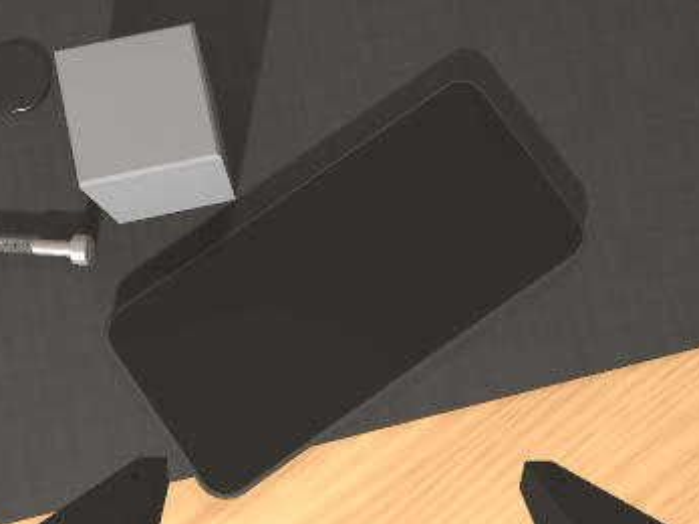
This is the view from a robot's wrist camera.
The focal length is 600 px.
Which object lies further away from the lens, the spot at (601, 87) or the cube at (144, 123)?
the spot at (601, 87)
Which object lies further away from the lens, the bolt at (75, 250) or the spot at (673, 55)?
the spot at (673, 55)
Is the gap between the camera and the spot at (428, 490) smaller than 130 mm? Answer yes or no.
no
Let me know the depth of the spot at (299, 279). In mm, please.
190 mm
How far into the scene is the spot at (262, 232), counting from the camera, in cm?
19.2 cm
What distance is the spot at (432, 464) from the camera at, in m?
0.193 m
